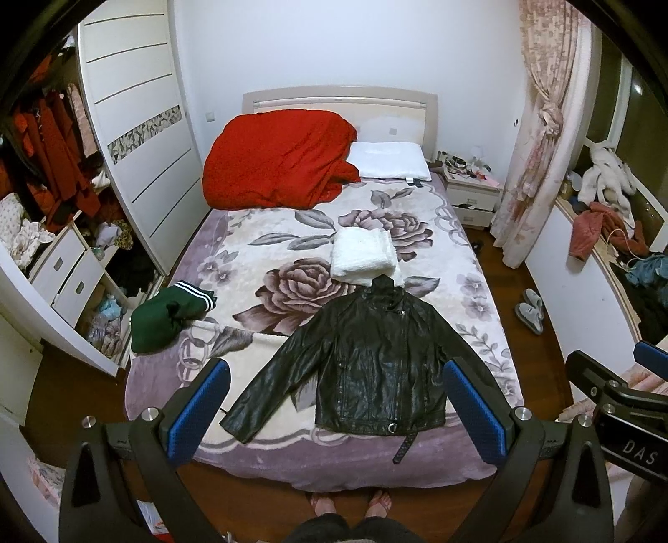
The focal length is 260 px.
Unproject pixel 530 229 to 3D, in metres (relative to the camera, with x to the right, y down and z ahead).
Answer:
(1.785, -0.502, 1.787)

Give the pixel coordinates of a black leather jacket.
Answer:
[371,355]

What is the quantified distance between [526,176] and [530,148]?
10.52 inches

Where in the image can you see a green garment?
[166,317]

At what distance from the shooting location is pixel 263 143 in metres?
1.287

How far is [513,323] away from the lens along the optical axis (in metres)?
1.672

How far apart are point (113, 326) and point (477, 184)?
340.5 cm

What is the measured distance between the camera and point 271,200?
4.183 ft

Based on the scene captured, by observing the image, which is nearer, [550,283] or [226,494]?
[226,494]

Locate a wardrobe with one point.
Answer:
[138,138]

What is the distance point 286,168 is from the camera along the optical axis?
4.179 feet

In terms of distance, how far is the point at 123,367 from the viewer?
1.354 meters

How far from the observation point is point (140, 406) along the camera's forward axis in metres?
0.722

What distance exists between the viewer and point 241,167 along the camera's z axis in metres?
1.271

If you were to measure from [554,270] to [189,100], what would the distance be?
349.9 cm

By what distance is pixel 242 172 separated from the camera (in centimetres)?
127.7

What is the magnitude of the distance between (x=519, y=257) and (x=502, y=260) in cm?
18.7

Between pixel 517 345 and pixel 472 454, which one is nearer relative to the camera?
pixel 472 454

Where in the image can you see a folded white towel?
[362, 252]

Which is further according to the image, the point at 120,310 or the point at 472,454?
the point at 120,310

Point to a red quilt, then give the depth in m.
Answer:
[279,158], 1.270 m

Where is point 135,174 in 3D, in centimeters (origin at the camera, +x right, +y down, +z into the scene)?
(-142.2, -79.6, 130.6)
